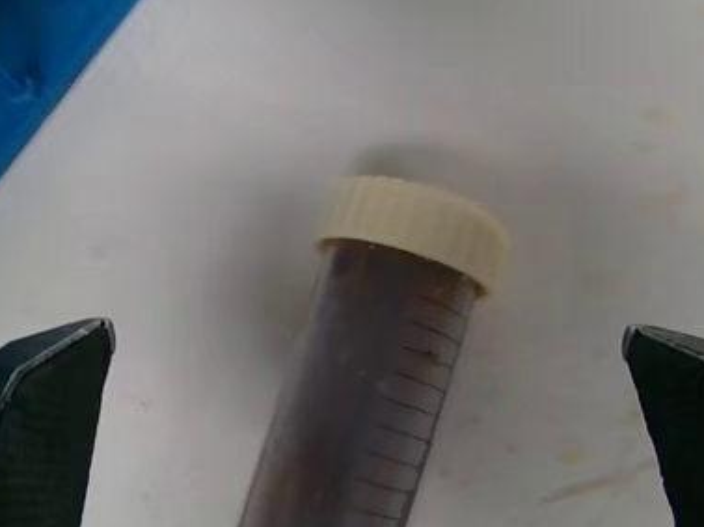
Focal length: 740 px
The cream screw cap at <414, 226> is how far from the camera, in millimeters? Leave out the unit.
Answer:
130
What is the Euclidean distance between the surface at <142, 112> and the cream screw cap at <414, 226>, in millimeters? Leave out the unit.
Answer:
77
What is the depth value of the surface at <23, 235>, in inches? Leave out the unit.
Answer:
6.5
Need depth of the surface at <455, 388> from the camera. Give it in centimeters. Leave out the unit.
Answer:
14.6
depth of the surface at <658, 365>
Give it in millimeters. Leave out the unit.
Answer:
94
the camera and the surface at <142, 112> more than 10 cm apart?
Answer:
Yes
